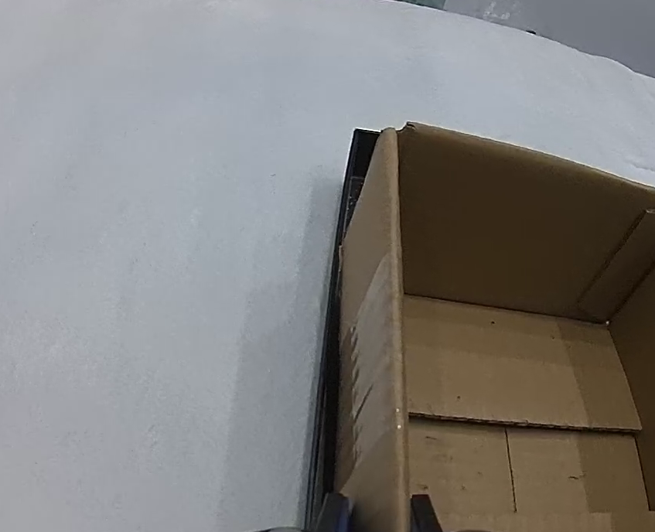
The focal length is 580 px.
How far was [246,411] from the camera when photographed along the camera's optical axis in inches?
9.50

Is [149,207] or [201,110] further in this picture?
[201,110]

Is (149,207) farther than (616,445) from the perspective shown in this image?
Yes

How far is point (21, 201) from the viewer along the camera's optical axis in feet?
1.031

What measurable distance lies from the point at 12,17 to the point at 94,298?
40.9 cm

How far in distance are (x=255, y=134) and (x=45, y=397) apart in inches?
8.62

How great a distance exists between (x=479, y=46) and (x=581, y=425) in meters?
0.423

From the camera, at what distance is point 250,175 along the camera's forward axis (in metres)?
0.349

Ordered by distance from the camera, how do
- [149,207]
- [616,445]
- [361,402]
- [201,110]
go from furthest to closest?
[201,110] > [149,207] > [616,445] > [361,402]

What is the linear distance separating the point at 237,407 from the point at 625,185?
7.48 inches

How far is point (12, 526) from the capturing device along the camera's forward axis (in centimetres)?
19.1

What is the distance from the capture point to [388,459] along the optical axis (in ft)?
0.434

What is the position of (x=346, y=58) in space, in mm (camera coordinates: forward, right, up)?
(474, 13, 178)

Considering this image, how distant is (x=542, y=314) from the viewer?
0.276 metres

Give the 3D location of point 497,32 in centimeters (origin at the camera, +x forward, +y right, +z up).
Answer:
(57.6, 17.6, 26.1)

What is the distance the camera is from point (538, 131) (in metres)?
0.445

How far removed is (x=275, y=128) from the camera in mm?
387

